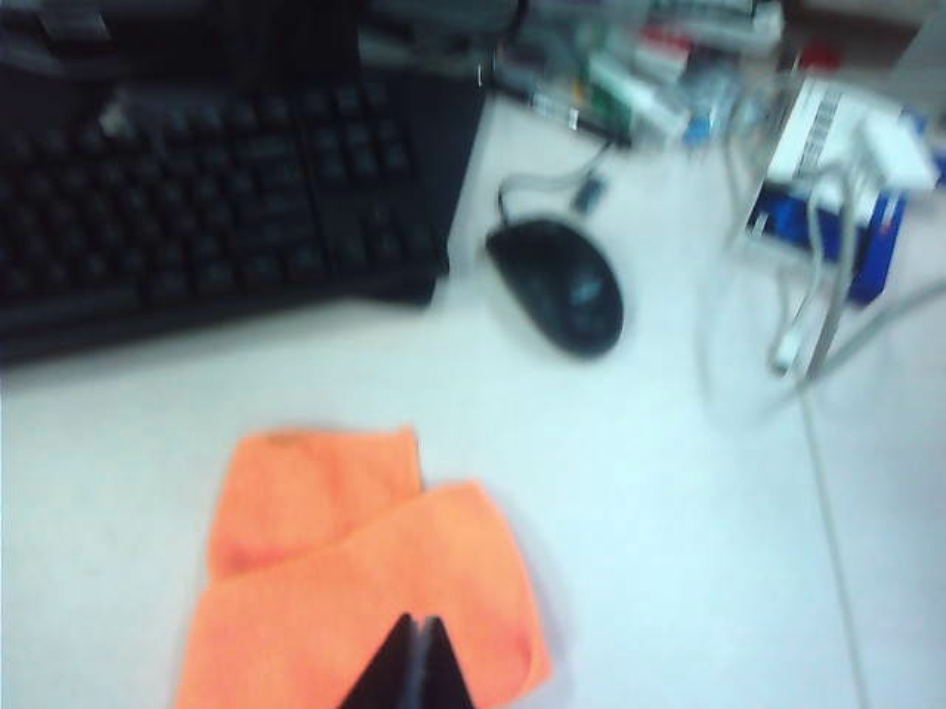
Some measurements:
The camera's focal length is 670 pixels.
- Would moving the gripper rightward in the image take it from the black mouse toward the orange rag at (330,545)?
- No.
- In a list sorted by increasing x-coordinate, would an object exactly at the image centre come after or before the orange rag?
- After.
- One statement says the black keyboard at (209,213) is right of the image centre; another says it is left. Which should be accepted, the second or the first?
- The second.
